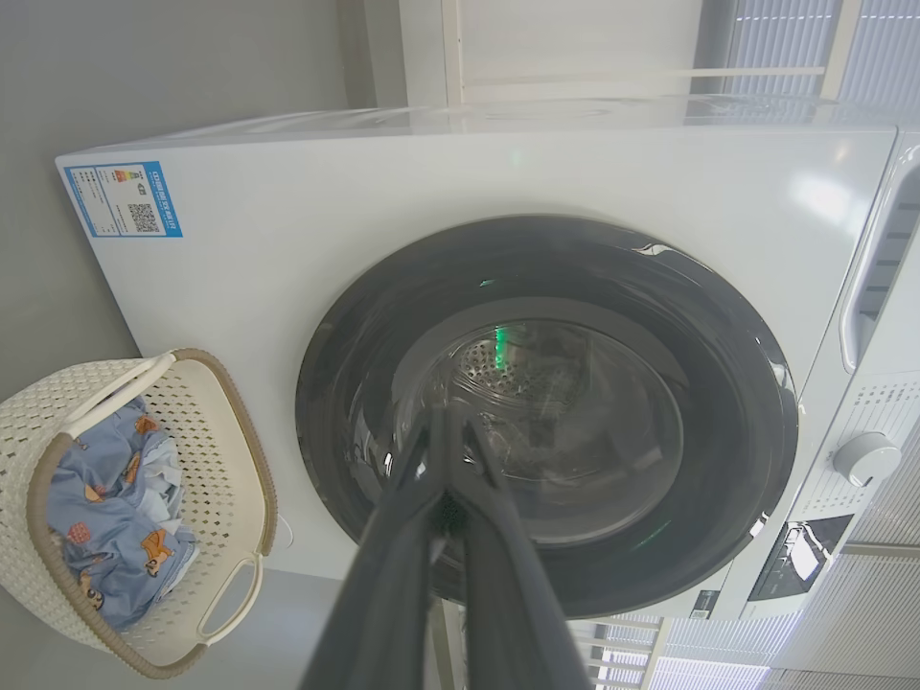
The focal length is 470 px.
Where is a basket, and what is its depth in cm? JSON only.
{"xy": [0, 458], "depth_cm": 31.4}
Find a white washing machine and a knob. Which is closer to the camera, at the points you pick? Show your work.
White washing machine: at (677, 274), depth ~ 32.7 cm
Knob: at (868, 456), depth ~ 40.6 cm
Compare the depths: 32.7 < 40.6
Closer to the camera: white washing machine
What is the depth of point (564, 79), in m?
0.960
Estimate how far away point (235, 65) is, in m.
0.617
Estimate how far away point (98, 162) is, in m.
0.384
